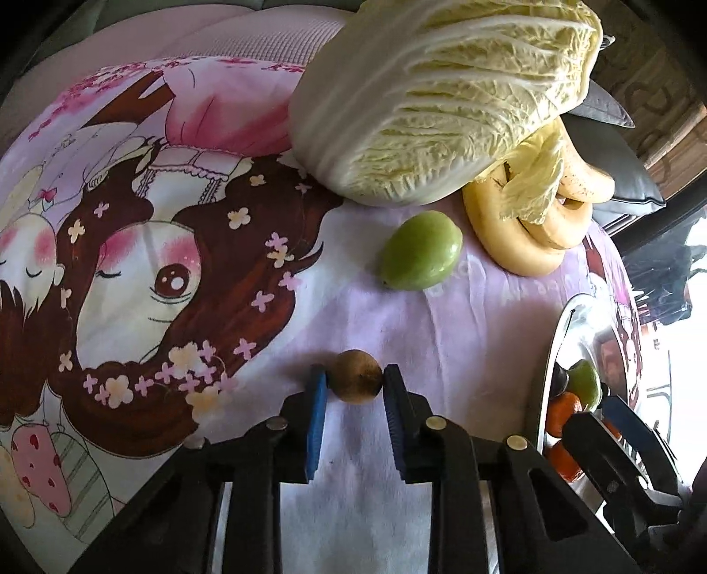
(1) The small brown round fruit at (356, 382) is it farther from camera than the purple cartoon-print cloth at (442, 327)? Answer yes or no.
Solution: no
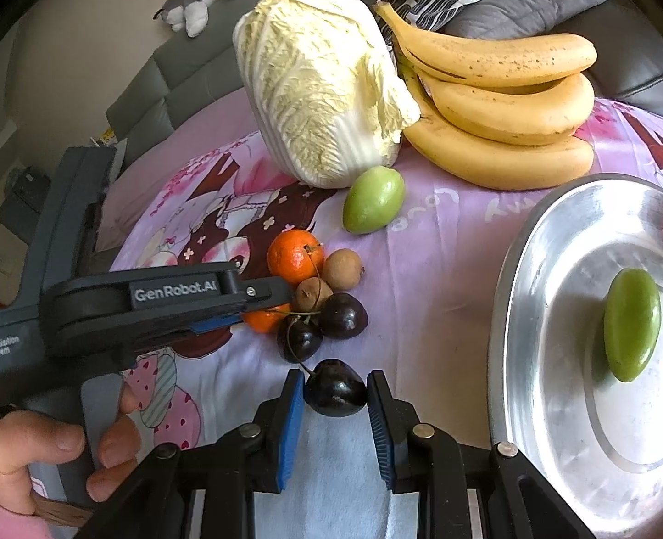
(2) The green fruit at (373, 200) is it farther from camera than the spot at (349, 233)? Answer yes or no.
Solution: no
